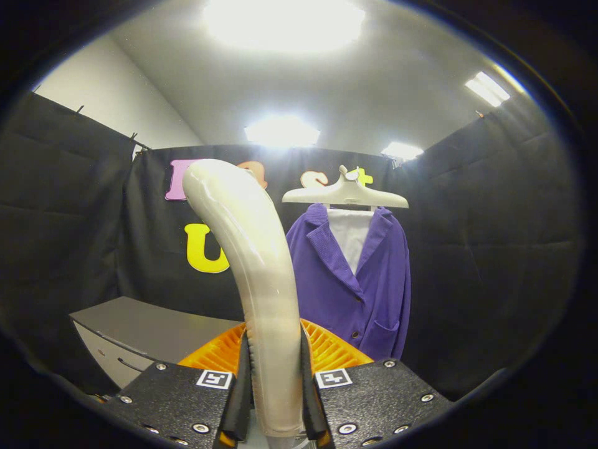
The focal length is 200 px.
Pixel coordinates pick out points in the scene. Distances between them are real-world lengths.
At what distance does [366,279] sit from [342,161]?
0.859m

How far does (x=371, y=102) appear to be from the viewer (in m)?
1.697

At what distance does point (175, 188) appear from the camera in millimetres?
946

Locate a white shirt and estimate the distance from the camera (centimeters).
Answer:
(351, 234), 48.4 centimeters

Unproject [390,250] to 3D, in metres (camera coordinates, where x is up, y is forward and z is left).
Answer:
(-0.070, 0.466, -0.226)

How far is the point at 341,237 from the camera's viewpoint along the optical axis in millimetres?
482

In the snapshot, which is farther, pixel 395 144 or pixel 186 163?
pixel 395 144

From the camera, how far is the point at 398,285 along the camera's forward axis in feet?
1.429

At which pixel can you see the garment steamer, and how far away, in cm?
(250, 262), 10.1 cm

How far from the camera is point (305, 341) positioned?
3.83 inches

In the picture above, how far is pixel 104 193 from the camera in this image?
79.3 cm

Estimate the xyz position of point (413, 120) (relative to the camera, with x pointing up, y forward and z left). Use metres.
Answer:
(1.411, 1.841, -1.413)

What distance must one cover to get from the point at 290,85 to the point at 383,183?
1468mm

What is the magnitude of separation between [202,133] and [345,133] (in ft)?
6.276

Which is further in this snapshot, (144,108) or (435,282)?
(144,108)

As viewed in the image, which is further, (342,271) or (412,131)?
(412,131)

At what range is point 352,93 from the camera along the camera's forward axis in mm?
1595

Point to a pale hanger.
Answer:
(344, 195)

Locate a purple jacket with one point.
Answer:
[362, 281]

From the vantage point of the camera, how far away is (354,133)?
7.754 feet

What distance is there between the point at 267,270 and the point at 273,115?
2470mm
